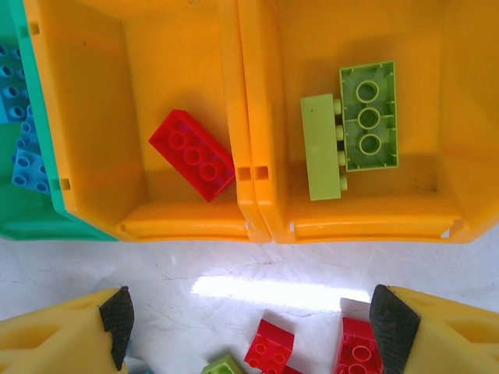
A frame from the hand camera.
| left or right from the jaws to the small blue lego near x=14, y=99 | Left |
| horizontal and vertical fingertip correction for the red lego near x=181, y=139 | 49 mm left, 6 mm up |
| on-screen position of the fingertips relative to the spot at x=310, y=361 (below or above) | Above |
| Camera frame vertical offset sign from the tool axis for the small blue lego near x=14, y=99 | Up |
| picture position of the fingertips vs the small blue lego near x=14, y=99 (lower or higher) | Lower |
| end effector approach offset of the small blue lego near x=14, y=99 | 185 mm |
